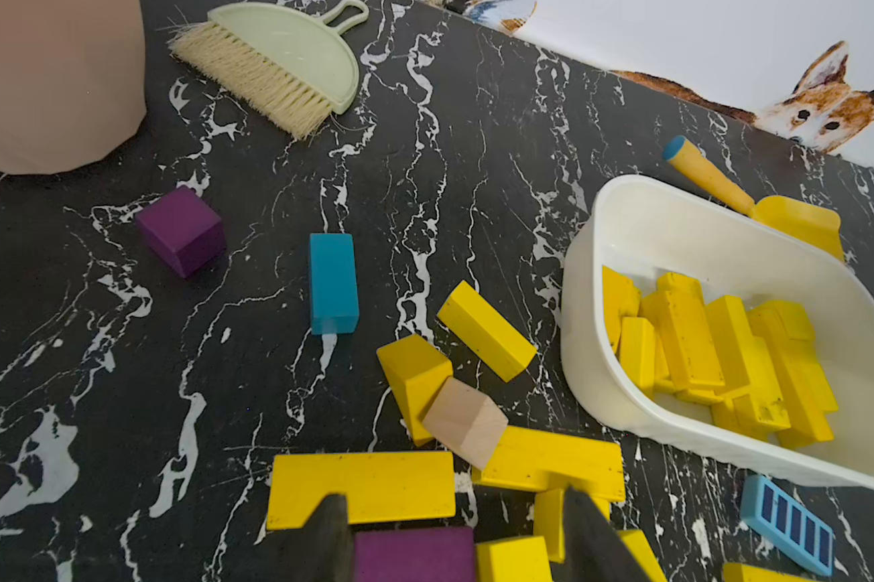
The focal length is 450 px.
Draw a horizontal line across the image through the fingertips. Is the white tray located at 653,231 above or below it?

In the image, the white tray located at 653,231 is above the fingertips.

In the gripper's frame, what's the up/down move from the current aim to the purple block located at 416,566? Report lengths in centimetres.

12.7 cm down relative to the gripper axis.

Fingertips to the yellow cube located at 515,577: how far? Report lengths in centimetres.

Around 14.6 cm, I'd say.

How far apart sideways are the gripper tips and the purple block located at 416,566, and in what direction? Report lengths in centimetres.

That's 2.0 cm left.

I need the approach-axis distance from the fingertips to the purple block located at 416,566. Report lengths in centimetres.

I'd say 6.6 cm.

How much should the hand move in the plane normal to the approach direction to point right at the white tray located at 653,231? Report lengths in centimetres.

The in-plane displacement from the gripper axis to the white tray located at 653,231 amounts to 14.9 cm right and 4.8 cm down.

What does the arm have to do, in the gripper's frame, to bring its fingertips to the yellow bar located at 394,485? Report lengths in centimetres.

The TCP reaches the yellow bar located at 394,485 after a tool-frame translation of 3.2 cm left, 10.6 cm down and 9.1 cm forward.

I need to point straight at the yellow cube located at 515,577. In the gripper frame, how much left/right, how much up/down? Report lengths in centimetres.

The gripper should go 2.6 cm right and 13.0 cm down.

